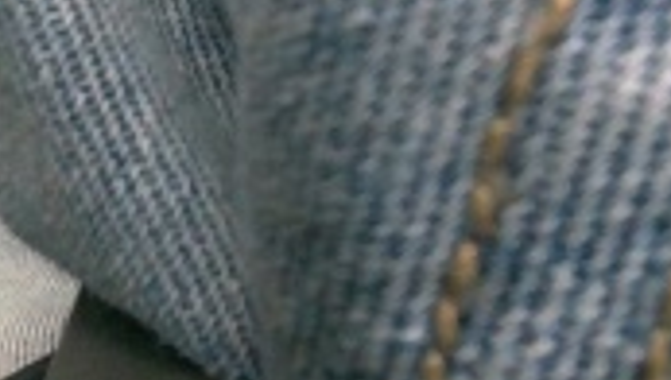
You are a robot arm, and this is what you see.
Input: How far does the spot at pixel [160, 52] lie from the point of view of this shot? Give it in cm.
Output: It's roughly 6.6 cm from the lens.
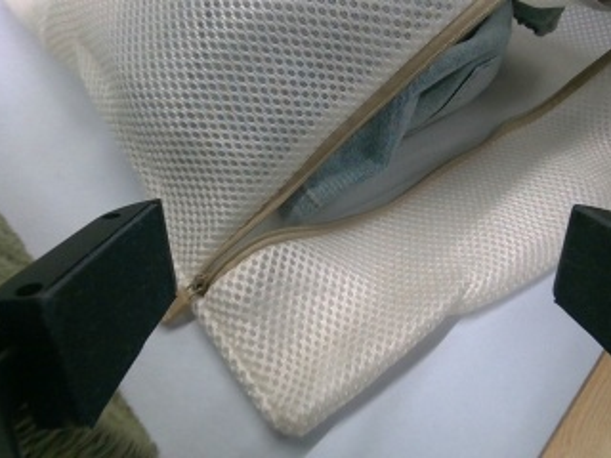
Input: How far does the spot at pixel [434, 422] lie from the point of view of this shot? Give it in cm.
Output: It's roughly 16.1 cm from the lens.
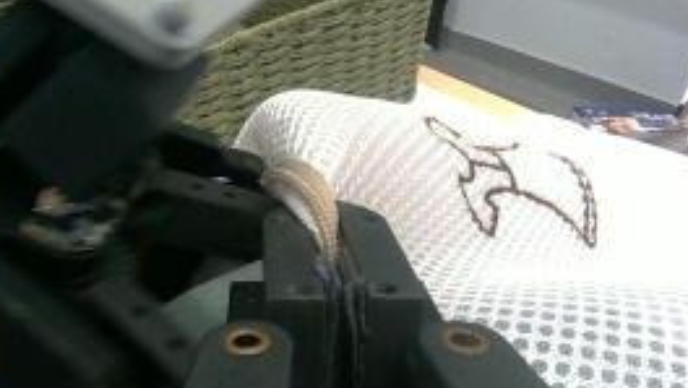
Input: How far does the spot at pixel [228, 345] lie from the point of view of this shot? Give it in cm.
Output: It's roughly 6.7 cm from the lens.
